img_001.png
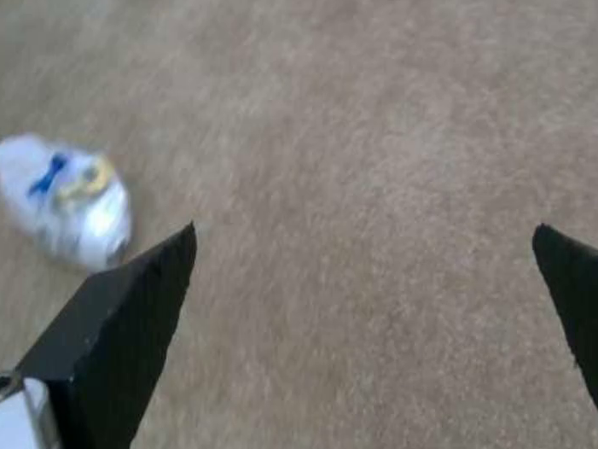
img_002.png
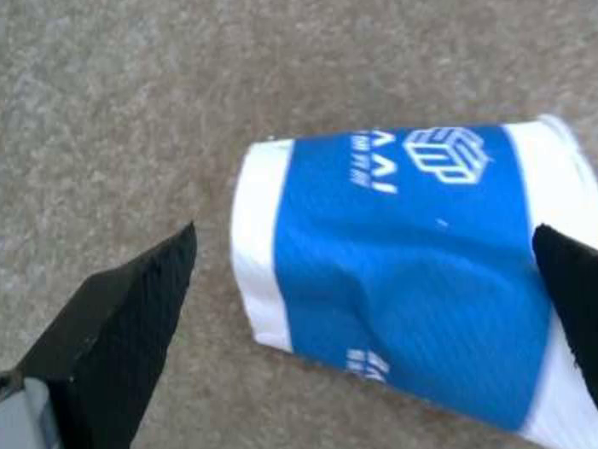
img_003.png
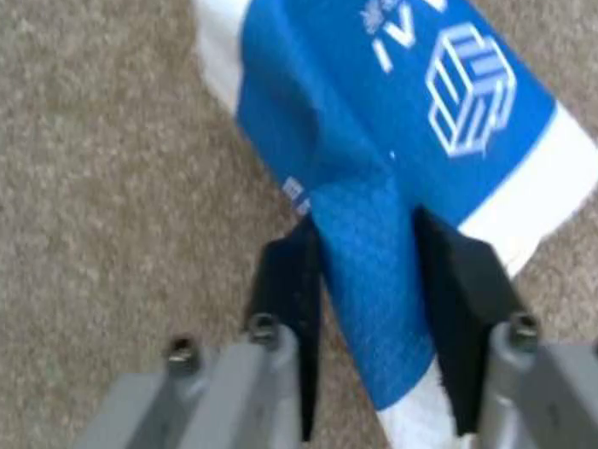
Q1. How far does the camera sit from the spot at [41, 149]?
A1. about 0.179 meters

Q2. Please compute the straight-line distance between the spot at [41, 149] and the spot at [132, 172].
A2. about 0.038 meters

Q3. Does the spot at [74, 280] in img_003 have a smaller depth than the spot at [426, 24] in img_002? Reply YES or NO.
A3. YES

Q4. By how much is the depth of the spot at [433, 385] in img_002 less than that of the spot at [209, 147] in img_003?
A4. 0.038 meters

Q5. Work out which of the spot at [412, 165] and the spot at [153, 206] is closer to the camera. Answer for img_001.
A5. the spot at [412, 165]

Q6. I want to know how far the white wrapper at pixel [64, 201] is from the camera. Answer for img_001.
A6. about 0.391 meters

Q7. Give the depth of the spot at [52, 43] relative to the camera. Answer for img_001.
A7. about 0.639 meters

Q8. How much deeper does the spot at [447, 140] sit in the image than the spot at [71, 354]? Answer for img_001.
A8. about 0.306 meters

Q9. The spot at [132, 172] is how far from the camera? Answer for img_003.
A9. about 0.177 meters

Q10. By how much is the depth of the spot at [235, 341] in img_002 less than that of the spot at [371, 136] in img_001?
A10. 0.211 meters

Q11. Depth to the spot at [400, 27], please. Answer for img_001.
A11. about 0.473 meters

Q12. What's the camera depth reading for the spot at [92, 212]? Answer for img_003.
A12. about 0.176 meters

